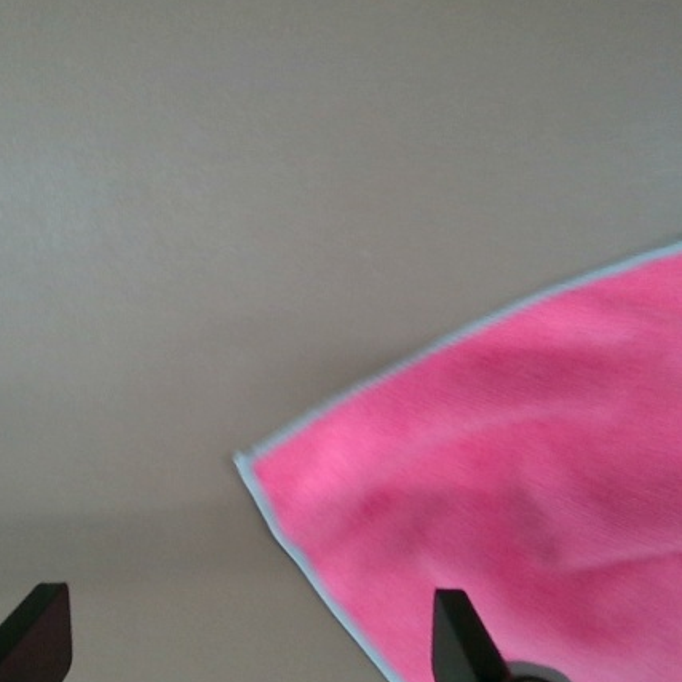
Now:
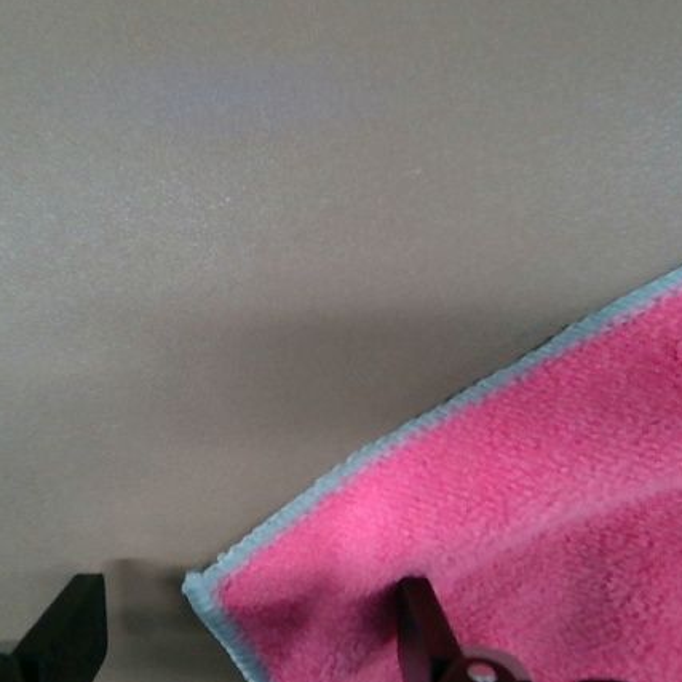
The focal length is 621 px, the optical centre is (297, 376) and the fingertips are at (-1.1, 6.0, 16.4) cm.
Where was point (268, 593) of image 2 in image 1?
[279, 469]
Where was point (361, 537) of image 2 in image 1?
[332, 442]
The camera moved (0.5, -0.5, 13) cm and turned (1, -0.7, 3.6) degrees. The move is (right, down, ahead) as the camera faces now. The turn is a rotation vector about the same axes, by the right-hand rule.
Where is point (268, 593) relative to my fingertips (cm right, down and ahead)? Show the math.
Same point in image 1: (279, 469)
Lens distortion: small
With the camera's turn undone = (279, 469) rotated by (-1, 0.7, -3.6) degrees = (293, 481)
Parallax in y = 481 - 593 = -112 px
Pixels from centre = 481 - 376 = 105 px
Depth = (focal length * move down - pixels from centre * move ahead) / parallax = (621 * (-0.5) - 105 * 13) / (-112) = (-310.5 - 1365) / (-112) = -1675.5 / (-112) = 15.0 cm
Right of the camera = (x - centre x) * depth / focal length = (268 - 297) * 15.0 / 621 = -0.7 cm
Down from the camera = (y - centre y) * depth / focal length = (593 - 376) * 15.0 / 621 = 5.2 cm
Offset = (right, down, depth) - fingertips = (-0.7, 5.2, 15.0) - (-1.1, 6.0, 16.4) = (0.4, -0.8, -1.4) cm
Between the fingers? yes
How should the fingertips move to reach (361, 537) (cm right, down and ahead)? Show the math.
Same point in image 1: (332, 442)
Lens distortion: small
With the camera's turn undone = (332, 442) rotated by (-1, 0.7, -3.6) degrees = (344, 450)
Parallax in y = 450 - 537 = -87 px
Pixels from centre = 450 - 376 = 74 px
Depth = (focal length * move down - pixels from centre * move ahead) / parallax = (621 * (-0.5) - 74 * 13) / (-87) = (-310.5 - 962) / (-87) = -1272.5 / (-87) = 14.6 cm
Right of the camera = (x - centre x) * depth / focal length = (361 - 297) * 14.6 / 621 = 1.5 cm
Down from the camera = (y - centre y) * depth / focal length = (537 - 376) * 14.6 / 621 = 3.8 cm
Offset = (right, down, depth) - fingertips = (1.5, 3.8, 14.6) - (-1.1, 6.0, 16.4) = (2.6, -2.2, -1.8) cm
Between the fingers? no
